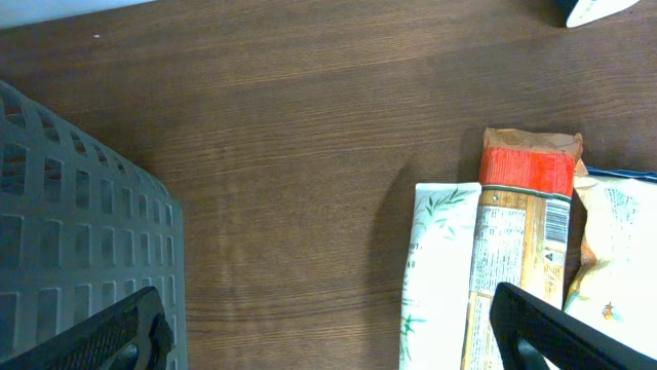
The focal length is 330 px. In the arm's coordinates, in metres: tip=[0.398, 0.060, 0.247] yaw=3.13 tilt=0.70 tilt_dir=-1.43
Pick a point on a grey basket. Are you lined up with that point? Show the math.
Grey basket: pixel (72, 207)
Where the gripper would land if lowered vertically: (357, 277)
Error right in the picture ≈ -0.167 m
Error up in the picture ≈ 0.043 m
Picture right, in the arm's axes = (cos(yaw), sin(yaw)) = (cos(3.13), sin(3.13)) = (-1.000, 0.012)
Picture up, in the arm's axes = (-sin(yaw), cos(yaw)) = (-0.012, -1.000)
Move = error right × picture right + error up × picture up = -0.167 × (-1.000, 0.012) + 0.043 × (-0.012, -1.000) = (0.166, -0.045) m
Target = tip + move = (0.398, 0.060) + (0.166, -0.045) = (0.564, 0.015) m
Distance to move = √(0.166² + (-0.045)²) = 0.172 m
Lined up (within 0.02 m)? 0.172 ≥ 0.02, so no
